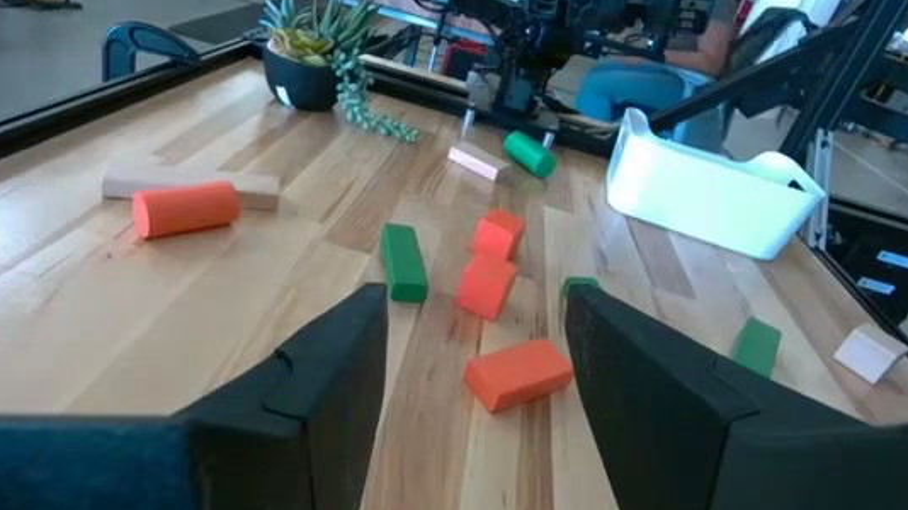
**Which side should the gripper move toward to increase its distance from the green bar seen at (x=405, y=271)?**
Right.

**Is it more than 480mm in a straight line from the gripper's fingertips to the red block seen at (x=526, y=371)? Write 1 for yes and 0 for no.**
0

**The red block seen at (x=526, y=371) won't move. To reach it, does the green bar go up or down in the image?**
Down.

